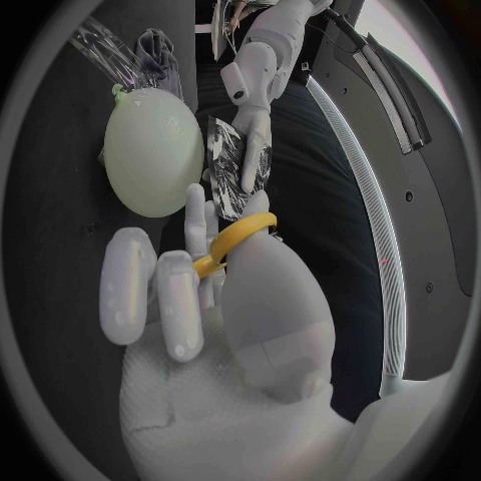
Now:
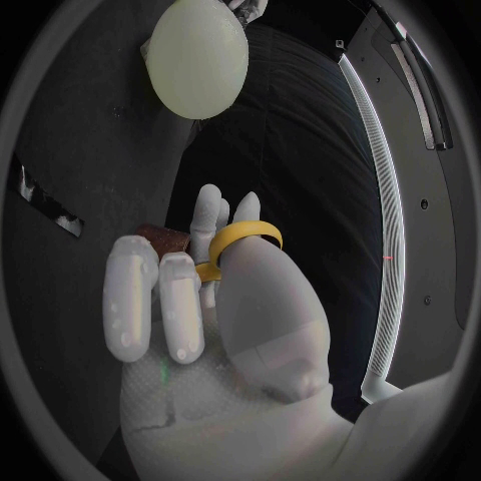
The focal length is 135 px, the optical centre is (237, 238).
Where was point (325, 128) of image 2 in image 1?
[300, 157]
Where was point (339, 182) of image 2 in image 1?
[321, 207]
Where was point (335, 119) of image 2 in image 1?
[309, 144]
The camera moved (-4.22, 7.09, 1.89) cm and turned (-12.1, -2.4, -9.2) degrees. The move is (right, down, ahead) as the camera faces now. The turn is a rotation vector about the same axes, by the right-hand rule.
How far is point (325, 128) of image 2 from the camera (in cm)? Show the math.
Match in image 1: (300, 157)
Lens distortion: too large to triangulate
Estimated depth: about 85.0 cm
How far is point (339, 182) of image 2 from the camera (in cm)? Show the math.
Match in image 1: (321, 207)
Lens distortion: too large to triangulate
Estimated depth: about 81.1 cm
